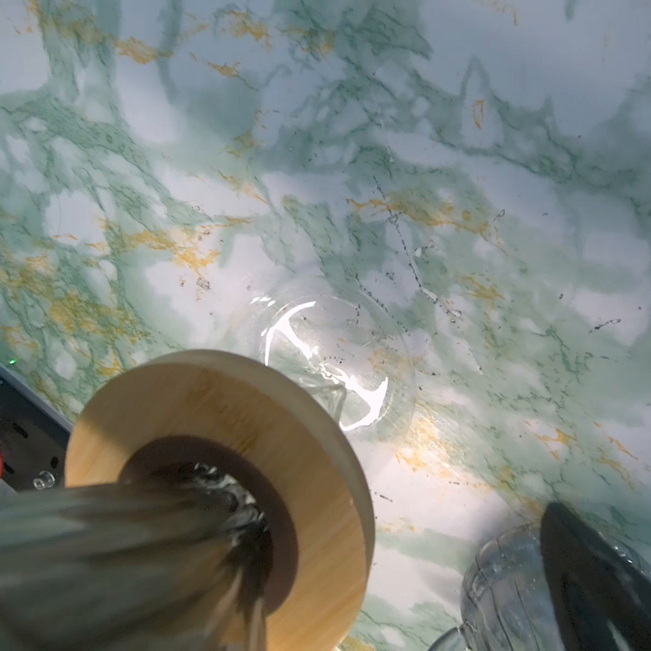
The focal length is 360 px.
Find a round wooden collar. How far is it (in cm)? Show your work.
Pixel: (202, 405)
Opposite edges: (113, 379), (366, 583)
Size in pixels = √((366 - 113)² + (583 - 379)²) = 325 px
Physical size ≈ 9.0 cm
Distance = focal length × physical size / size in pixels = 360 × 9.0 / 325 = 10.0 cm
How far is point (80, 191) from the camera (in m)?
0.234
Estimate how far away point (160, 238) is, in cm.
22.9
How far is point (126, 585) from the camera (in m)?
0.067
